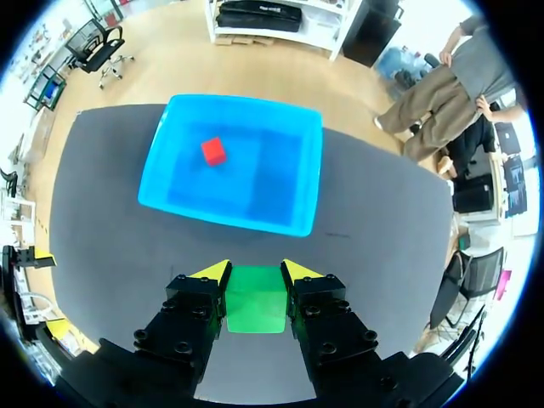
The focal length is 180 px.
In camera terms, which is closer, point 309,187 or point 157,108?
point 309,187

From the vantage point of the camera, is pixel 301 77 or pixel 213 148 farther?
pixel 301 77

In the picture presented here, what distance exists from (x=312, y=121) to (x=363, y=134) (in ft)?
3.644

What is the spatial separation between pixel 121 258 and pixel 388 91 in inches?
80.52

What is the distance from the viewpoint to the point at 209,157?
248 millimetres

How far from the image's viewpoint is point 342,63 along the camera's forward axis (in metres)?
1.155

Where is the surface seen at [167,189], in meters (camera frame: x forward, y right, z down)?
(0.263, -0.152, -0.014)

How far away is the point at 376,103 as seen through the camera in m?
1.118

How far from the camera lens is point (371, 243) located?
0.274 meters

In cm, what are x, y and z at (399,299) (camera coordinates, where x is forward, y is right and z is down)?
(25.9, 30.2, 22.3)

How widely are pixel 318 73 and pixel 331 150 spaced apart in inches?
49.90

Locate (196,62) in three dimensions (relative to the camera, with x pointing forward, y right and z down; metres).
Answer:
(1.121, -0.549, -1.140)

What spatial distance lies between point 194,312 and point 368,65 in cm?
201.6

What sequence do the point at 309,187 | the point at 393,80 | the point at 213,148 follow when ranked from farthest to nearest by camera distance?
1. the point at 393,80
2. the point at 213,148
3. the point at 309,187

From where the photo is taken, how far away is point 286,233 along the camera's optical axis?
202 mm

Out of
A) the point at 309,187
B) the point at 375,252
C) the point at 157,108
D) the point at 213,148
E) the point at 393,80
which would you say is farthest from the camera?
the point at 393,80

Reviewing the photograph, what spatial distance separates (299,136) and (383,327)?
0.443 metres

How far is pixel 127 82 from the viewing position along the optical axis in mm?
1091

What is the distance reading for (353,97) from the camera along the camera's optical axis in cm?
110.9

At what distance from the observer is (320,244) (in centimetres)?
27.1

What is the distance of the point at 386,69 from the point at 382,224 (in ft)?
5.958

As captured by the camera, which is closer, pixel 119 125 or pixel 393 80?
pixel 119 125

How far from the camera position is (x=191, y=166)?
275 millimetres
